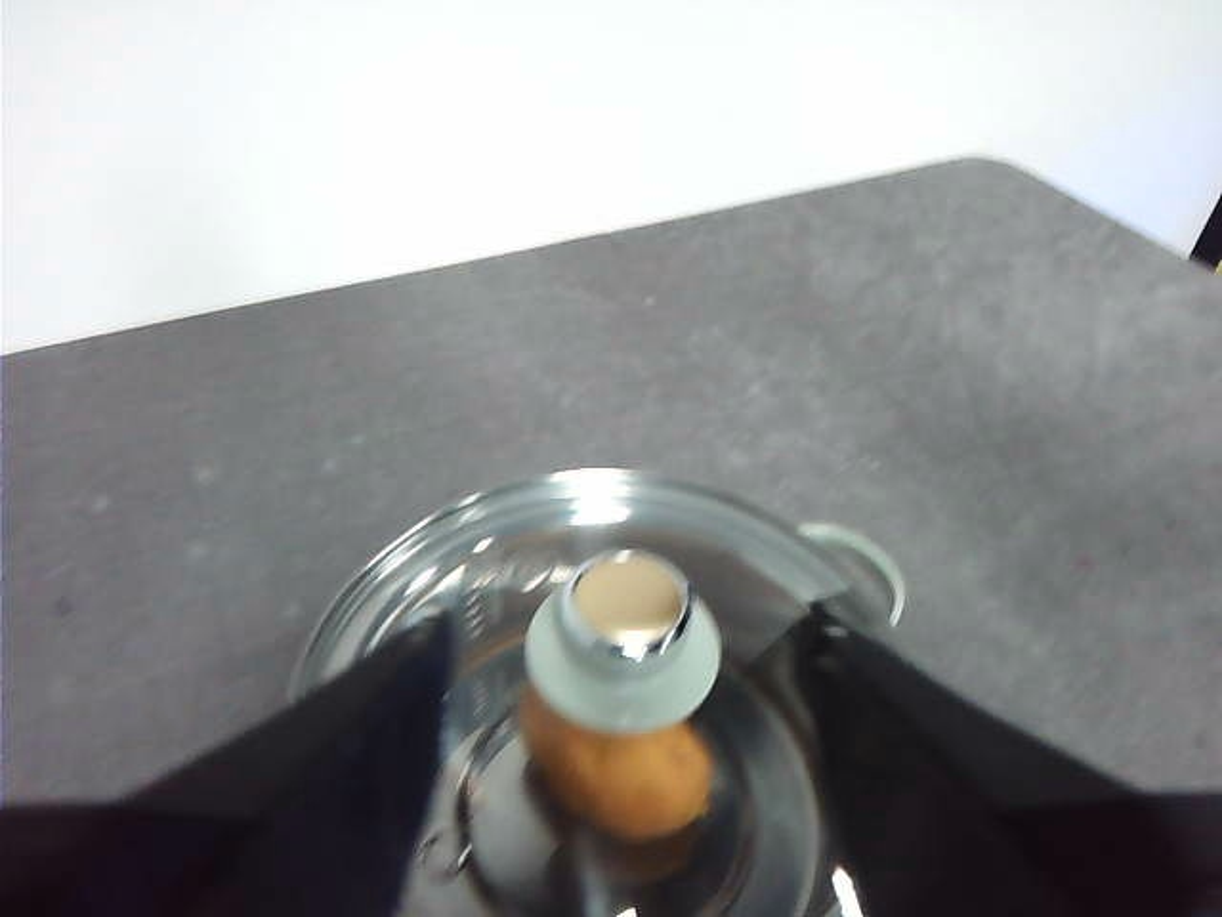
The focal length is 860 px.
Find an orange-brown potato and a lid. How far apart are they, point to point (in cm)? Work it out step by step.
Orange-brown potato: at (638, 784), depth: about 35.4 cm
Lid: at (503, 554), depth: about 39.2 cm
Gap in the image plane: about 10.8 cm
Depth gap = 39.2 - 35.4 = 3.8 cm
Total distance = sqrt(gap in the image plane^2 + depth gap^2) = sqrt(10.8^2 + 3.8^2) = 11.4 cm
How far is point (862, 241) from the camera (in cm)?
89.1
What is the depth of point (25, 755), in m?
0.436
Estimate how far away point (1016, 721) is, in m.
0.490
